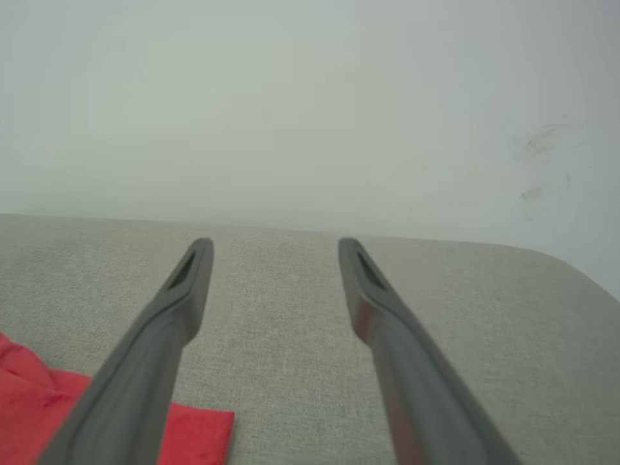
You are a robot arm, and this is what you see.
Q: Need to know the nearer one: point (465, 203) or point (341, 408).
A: point (341, 408)
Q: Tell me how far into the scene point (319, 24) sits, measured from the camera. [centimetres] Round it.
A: 50 centimetres
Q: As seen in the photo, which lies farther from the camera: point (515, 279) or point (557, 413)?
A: point (515, 279)
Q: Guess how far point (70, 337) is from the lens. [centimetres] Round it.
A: 26 centimetres
